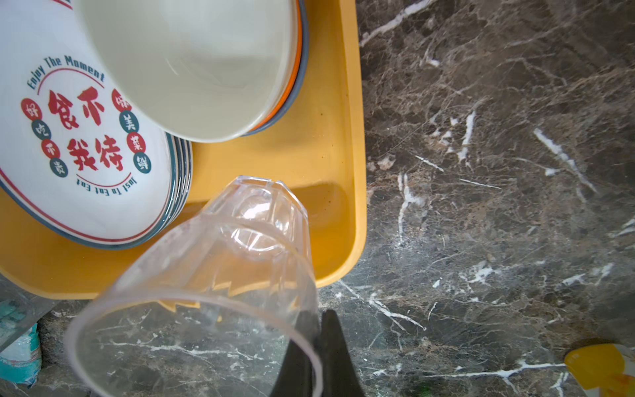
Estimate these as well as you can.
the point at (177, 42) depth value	0.146 m
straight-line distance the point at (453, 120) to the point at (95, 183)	0.340 m
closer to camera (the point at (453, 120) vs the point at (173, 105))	The point at (173, 105)
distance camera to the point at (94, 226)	0.223 m
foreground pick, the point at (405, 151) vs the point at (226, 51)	The point at (226, 51)
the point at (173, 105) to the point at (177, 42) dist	0.043 m
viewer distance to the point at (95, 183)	0.217 m
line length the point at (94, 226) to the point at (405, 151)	0.314 m
